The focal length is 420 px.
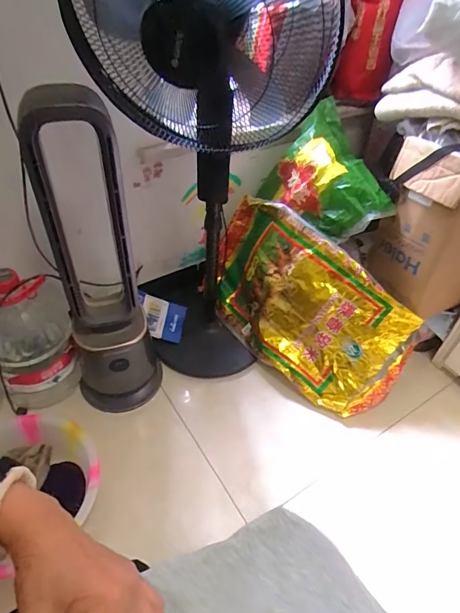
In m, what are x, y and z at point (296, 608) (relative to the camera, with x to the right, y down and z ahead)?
(0.066, 0.301, 0.415)

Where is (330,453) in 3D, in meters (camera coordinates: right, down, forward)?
(0.276, 0.405, 1.149)

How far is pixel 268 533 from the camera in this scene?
478 mm

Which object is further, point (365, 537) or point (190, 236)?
point (190, 236)

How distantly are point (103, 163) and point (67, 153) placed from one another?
0.229 feet

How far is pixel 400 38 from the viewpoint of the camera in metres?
1.29

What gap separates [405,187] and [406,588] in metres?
0.96

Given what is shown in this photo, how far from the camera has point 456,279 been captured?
117.4cm

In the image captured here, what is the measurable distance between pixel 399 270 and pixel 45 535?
3.656ft

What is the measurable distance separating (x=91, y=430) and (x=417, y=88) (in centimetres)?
129.9

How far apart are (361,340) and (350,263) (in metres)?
0.23

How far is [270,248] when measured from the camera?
1325 mm

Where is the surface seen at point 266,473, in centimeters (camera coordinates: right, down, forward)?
(9.9, 44.9, 112.2)

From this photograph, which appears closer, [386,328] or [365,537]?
[365,537]

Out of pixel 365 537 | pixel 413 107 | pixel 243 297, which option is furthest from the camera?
pixel 243 297

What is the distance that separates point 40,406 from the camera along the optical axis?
1217mm

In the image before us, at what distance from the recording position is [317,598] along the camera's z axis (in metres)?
0.43

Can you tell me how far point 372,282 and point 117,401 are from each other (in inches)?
32.15

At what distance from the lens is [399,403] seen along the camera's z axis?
127.1 cm

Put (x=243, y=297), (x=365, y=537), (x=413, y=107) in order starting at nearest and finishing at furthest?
(x=365, y=537) < (x=413, y=107) < (x=243, y=297)

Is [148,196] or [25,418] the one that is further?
[148,196]

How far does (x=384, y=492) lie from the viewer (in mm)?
1082

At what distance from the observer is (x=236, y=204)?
1404mm
